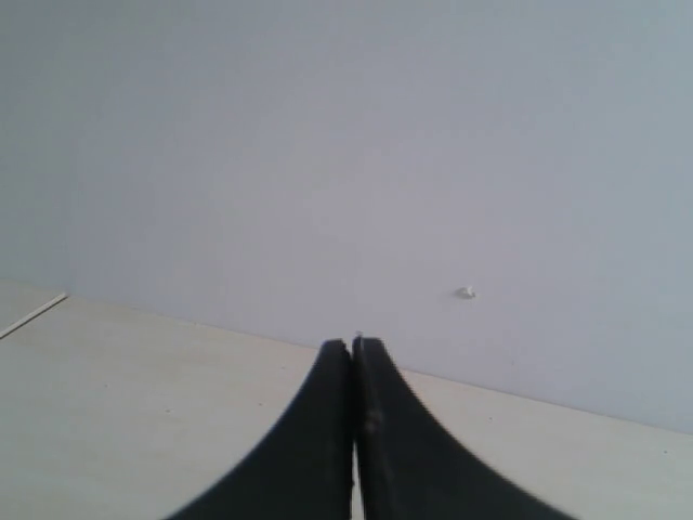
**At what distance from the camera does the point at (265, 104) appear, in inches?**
24.1 in or so.

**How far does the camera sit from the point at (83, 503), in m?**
I'd say 0.424 m.

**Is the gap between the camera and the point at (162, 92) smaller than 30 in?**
yes

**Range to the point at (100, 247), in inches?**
28.2 in.

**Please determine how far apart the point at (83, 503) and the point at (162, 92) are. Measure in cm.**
Approximately 42.8 cm.

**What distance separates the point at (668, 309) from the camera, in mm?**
Depth: 636 mm.

